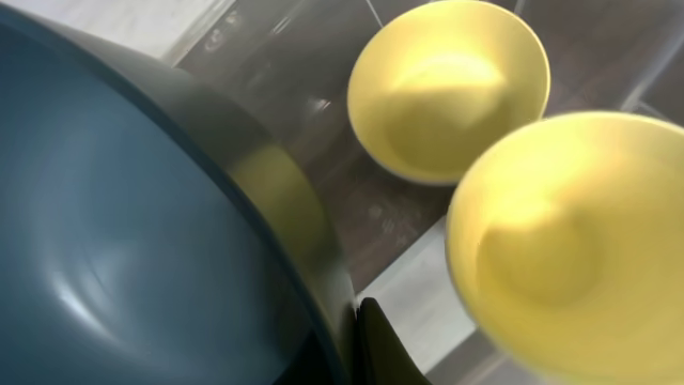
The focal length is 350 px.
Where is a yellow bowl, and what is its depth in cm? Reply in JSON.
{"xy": [450, 83], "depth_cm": 24.9}
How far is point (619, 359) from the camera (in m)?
0.106
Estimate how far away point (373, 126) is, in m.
0.237
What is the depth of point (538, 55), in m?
0.195
